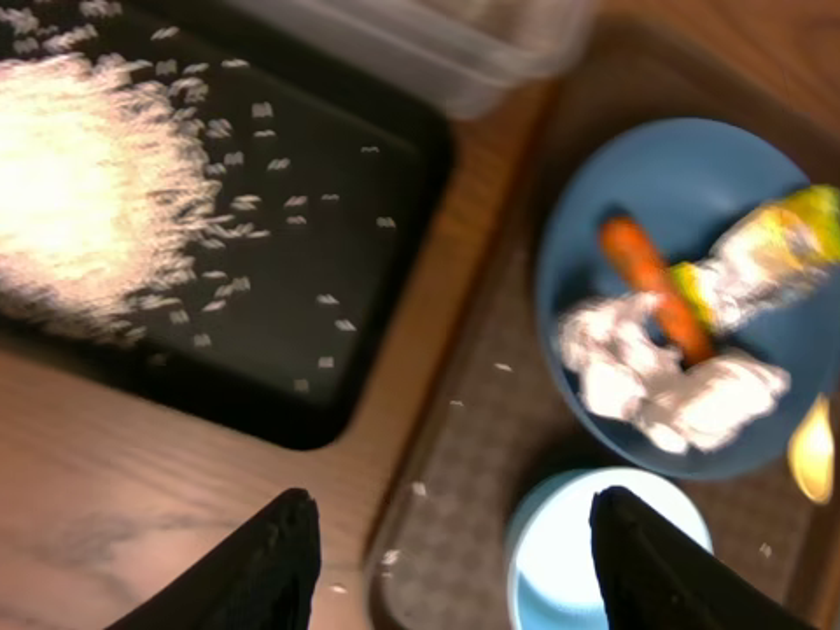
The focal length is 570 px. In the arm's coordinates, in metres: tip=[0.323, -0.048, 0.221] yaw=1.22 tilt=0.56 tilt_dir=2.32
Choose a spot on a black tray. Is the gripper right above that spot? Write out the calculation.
Black tray: at (363, 139)
Spot straight below the gripper: (332, 392)
Error right in the picture ≈ 0.013 m
Error up in the picture ≈ 0.142 m
Picture right, in the arm's axes = (cos(yaw), sin(yaw)) = (cos(1.22), sin(1.22)) = (0.344, 0.939)
Picture up, in the arm's axes = (-sin(yaw), cos(yaw)) = (-0.939, 0.344)
Move = error right × picture right + error up × picture up = 0.013 × (0.344, 0.939) + 0.142 × (-0.939, 0.344) = (-0.129, 0.061) m
Target = tip + move = (0.323, -0.048) + (-0.129, 0.061) = (0.194, 0.013) m
Distance to move = √((-0.129)² + 0.061²) = 0.143 m
Lined up (within 0.02 m)? 0.143 ≥ 0.02, so no
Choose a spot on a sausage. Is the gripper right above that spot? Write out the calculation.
Sausage: at (634, 259)
Spot straight below the gripper: (332, 392)
Error right in the picture ≈ 0.167 m
Error up in the picture ≈ 0.078 m
Picture right, in the arm's axes = (cos(yaw), sin(yaw)) = (cos(1.22), sin(1.22)) = (0.344, 0.939)
Picture up, in the arm's axes = (-sin(yaw), cos(yaw)) = (-0.939, 0.344)
Move = error right × picture right + error up × picture up = 0.167 × (0.344, 0.939) + 0.078 × (-0.939, 0.344) = (-0.016, 0.184) m
Target = tip + move = (0.323, -0.048) + (-0.016, 0.184) = (0.307, 0.136) m
Distance to move = √((-0.016)² + 0.184²) = 0.185 m
Lined up (within 0.02 m)? 0.185 ≥ 0.02, so no
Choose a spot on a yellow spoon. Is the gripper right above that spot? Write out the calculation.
Yellow spoon: at (814, 443)
Spot straight below the gripper: (332, 392)
Error right in the picture ≈ 0.322 m
Error up in the picture ≈ -0.038 m
Picture right, in the arm's axes = (cos(yaw), sin(yaw)) = (cos(1.22), sin(1.22)) = (0.344, 0.939)
Picture up, in the arm's axes = (-sin(yaw), cos(yaw)) = (-0.939, 0.344)
Move = error right × picture right + error up × picture up = 0.322 × (0.344, 0.939) + (-0.038) × (-0.939, 0.344) = (0.146, 0.289) m
Target = tip + move = (0.323, -0.048) + (0.146, 0.289) = (0.469, 0.241) m
Distance to move = √(0.146² + 0.289²) = 0.324 m
Lined up (within 0.02 m)? 0.324 ≥ 0.02, so no
